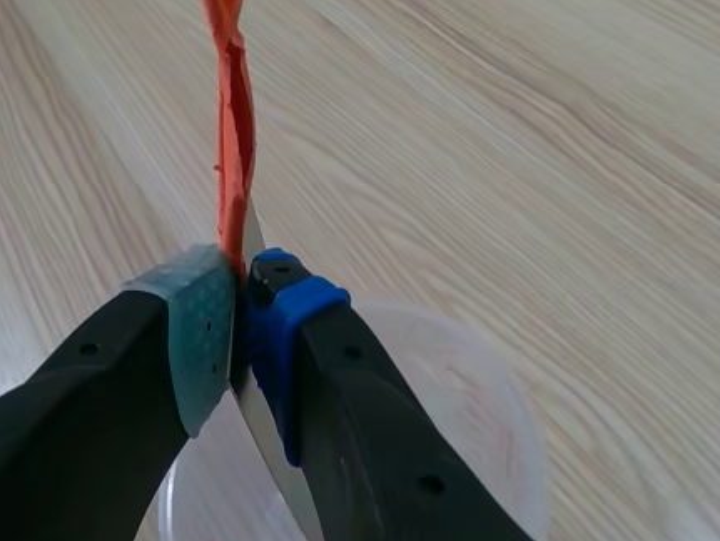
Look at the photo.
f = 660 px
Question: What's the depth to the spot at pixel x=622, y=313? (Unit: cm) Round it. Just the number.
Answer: 25

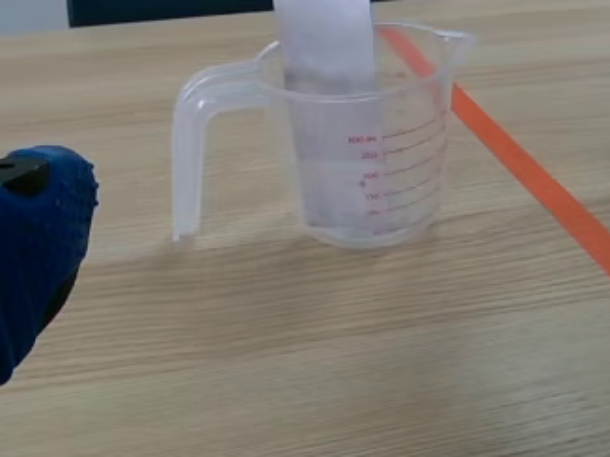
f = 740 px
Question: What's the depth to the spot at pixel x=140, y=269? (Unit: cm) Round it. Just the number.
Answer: 35

